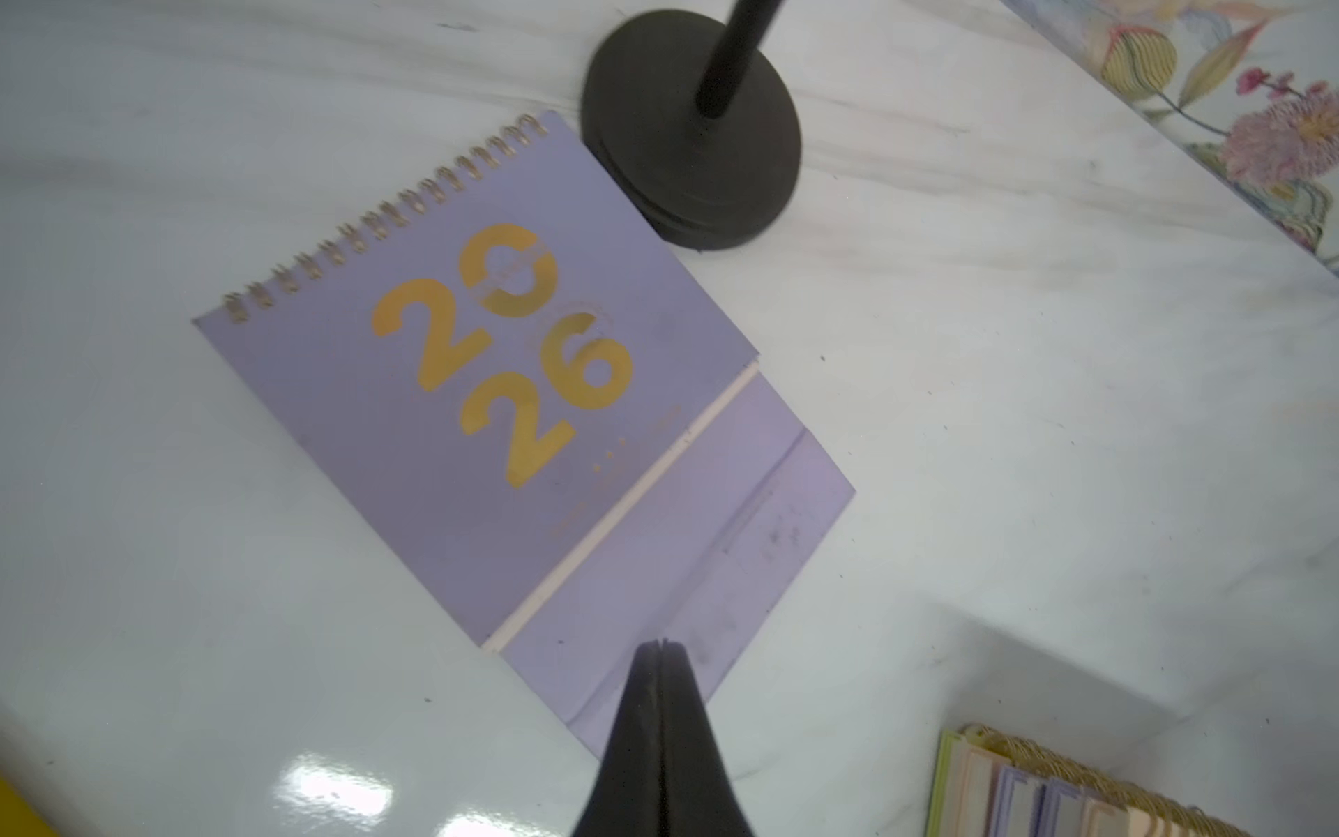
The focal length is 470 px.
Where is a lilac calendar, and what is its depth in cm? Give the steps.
Position in the image: (495, 358)
Endpoints: (370, 212), (740, 652)
Span in the image = sqrt((740 - 370)^2 + (652 - 212)^2) = 575 px
True span ≈ 21.4 cm
Depth = focal length * true span / span in the image = 470 * 21.4 / 575 = 17.5 cm
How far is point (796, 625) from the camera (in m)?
0.206
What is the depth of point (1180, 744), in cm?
26.0
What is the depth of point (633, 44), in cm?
21.1
